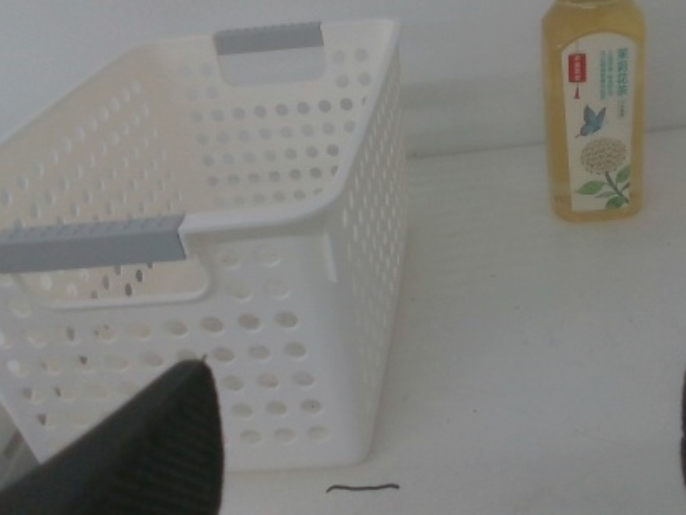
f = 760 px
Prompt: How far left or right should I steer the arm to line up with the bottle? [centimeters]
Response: 9.0 centimetres right

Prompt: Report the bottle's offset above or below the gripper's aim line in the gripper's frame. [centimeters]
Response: 2.0 centimetres up

